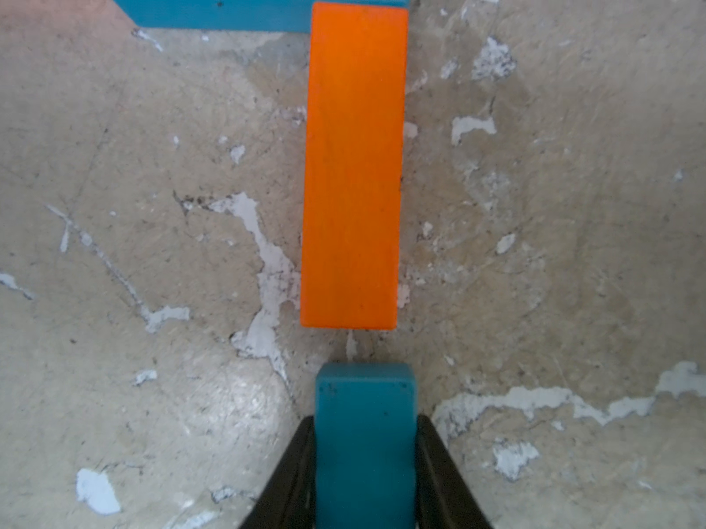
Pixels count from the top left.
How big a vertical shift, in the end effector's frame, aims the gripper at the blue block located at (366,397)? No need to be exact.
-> 2 cm up.
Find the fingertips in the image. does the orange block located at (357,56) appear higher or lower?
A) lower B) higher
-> B) higher
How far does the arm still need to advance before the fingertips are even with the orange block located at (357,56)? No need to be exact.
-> 4 cm.
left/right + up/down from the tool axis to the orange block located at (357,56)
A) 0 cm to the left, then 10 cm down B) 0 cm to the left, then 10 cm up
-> B) 0 cm to the left, then 10 cm up
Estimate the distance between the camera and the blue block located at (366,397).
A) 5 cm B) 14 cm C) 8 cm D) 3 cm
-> C) 8 cm
